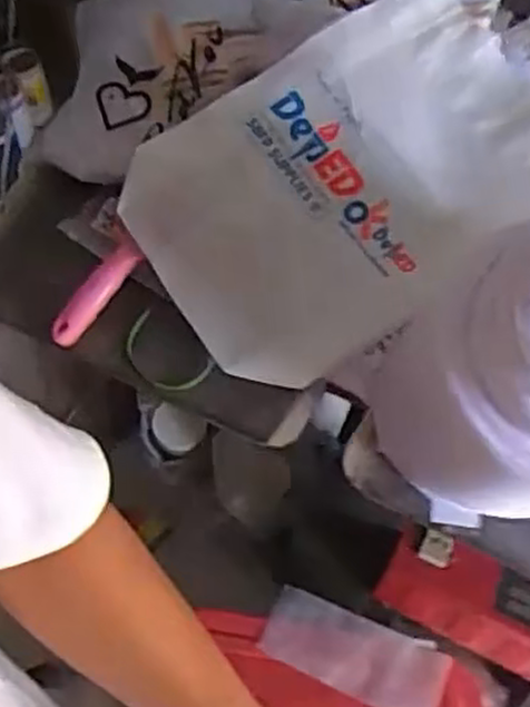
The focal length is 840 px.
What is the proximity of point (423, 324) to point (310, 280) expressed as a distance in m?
0.12

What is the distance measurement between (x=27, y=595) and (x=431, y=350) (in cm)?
44.4

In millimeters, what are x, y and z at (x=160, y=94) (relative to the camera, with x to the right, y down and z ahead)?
(-115, -285, 917)

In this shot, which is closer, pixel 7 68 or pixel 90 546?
pixel 90 546

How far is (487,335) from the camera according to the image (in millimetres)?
640

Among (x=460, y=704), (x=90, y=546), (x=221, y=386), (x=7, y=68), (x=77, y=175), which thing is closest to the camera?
(x=90, y=546)

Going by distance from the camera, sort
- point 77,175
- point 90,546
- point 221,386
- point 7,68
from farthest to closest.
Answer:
point 7,68, point 77,175, point 221,386, point 90,546

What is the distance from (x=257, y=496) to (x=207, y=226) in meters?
0.63

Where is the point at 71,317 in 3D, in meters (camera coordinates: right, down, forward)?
(-0.187, -0.035, 0.806)

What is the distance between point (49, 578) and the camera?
1.473 ft

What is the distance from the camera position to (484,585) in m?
1.11

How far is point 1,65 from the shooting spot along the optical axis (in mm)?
1863

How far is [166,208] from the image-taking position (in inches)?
32.66

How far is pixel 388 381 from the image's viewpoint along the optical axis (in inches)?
30.91

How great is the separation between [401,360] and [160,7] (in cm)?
48.7

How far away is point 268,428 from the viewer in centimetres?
76.6

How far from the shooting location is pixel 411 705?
106.9cm

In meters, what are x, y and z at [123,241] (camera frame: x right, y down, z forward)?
(-0.139, -0.111, 0.819)

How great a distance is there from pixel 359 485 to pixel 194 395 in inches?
6.75

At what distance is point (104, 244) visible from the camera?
0.88 metres

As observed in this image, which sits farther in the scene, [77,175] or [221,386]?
[77,175]

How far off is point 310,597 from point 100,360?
1.654 feet

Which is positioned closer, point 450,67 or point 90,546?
point 90,546
